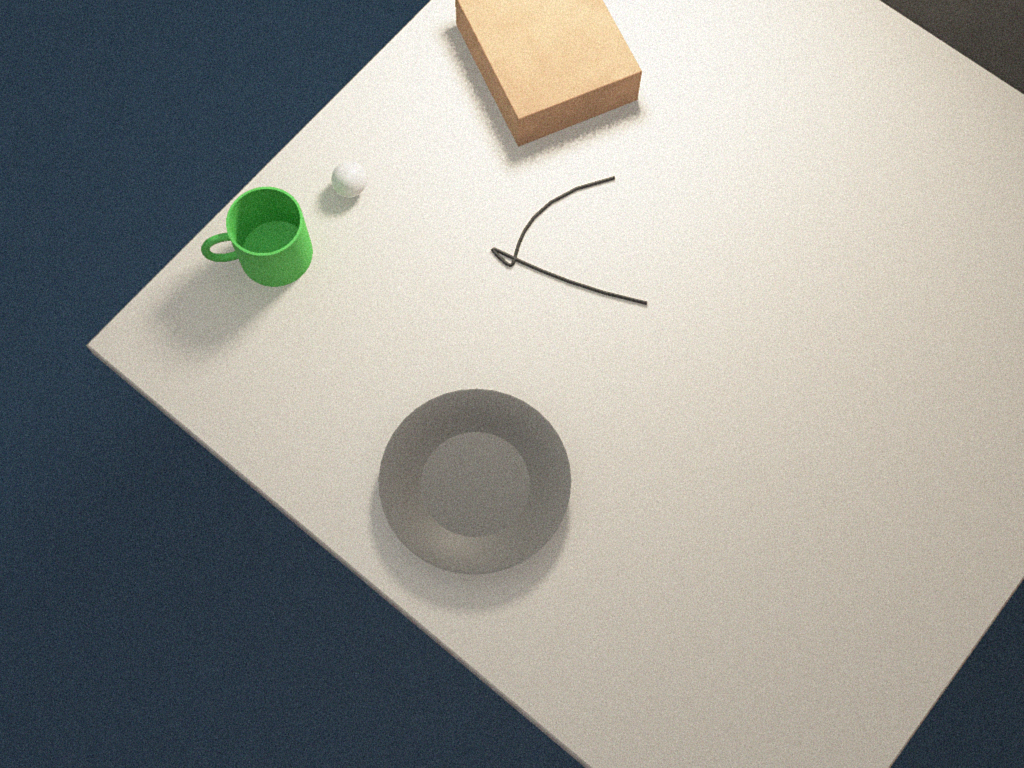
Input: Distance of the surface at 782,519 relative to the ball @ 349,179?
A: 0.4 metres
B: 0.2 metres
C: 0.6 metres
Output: C: 0.6 metres
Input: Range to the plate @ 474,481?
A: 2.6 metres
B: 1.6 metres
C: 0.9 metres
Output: B: 1.6 metres
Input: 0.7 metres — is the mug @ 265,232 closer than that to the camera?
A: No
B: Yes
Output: A: No
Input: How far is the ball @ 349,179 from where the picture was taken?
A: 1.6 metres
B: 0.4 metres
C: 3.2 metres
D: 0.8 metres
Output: A: 1.6 metres
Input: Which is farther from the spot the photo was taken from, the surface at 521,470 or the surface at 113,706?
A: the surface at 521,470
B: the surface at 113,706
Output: B: the surface at 113,706
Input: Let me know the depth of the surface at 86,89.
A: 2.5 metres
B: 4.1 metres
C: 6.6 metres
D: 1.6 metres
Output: A: 2.5 metres
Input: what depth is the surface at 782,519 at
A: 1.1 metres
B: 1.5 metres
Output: B: 1.5 metres
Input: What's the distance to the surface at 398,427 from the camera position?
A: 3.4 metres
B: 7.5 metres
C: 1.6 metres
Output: C: 1.6 metres
